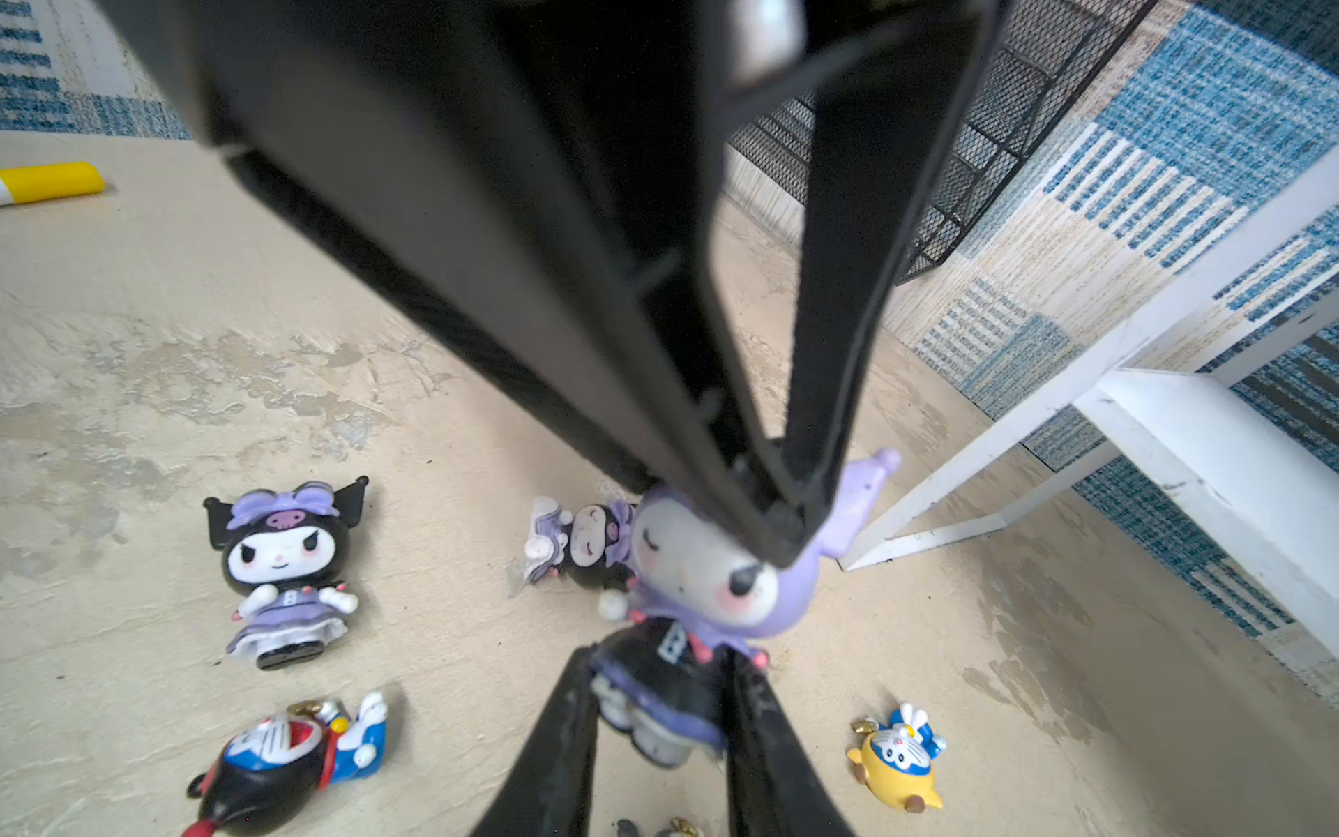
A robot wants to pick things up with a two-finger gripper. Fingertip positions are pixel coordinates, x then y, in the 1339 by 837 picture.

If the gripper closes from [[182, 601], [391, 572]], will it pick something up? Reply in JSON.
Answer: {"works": true}

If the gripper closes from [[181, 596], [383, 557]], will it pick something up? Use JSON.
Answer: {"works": true}

